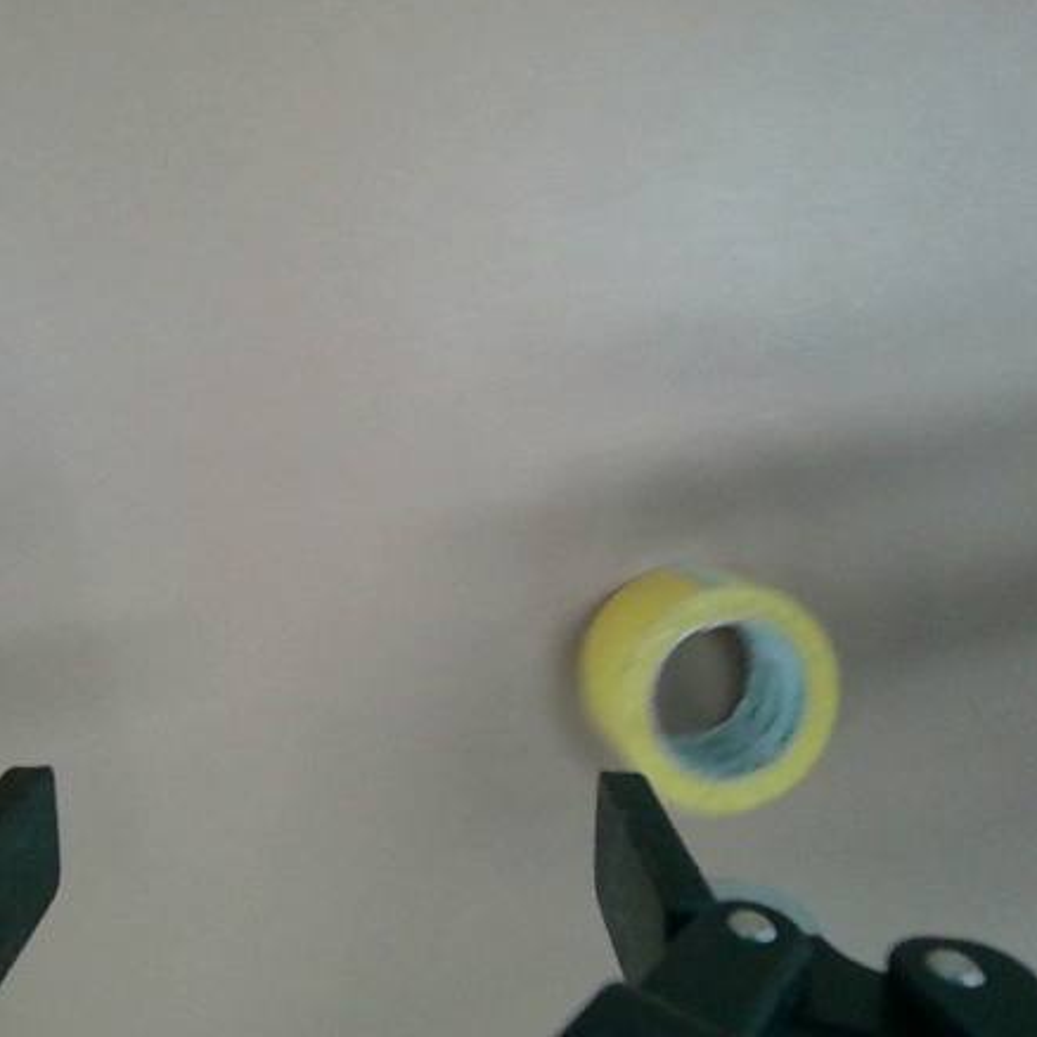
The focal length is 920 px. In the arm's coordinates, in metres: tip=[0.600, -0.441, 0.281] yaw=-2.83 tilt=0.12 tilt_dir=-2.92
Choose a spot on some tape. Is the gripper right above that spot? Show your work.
Tape: pixel (737, 765)
Where the gripper would land: (296, 552)
Gap right in the image ~ 0.206 m
Gap up in the image ~ -0.104 m
Image right, in the arm's axes = (cos(yaw), sin(yaw)) = (cos(-2.83), sin(-2.83)) = (-0.952, -0.307)
Image up, in the arm's axes = (-sin(yaw), cos(yaw)) = (0.307, -0.952)
Move = gap right * image right + gap up * image up = 0.206 * (-0.952, -0.307) + (-0.104) * (0.307, -0.952) = (-0.228, 0.036) m
Goal = tip + move = (0.600, -0.441) + (-0.228, 0.036) = (0.372, -0.405) m
Length of the move = sqrt((-0.228)**2 + 0.036**2) = 0.231 m
Lined up (within 0.02 m)? 0.231 >= 0.02, so no
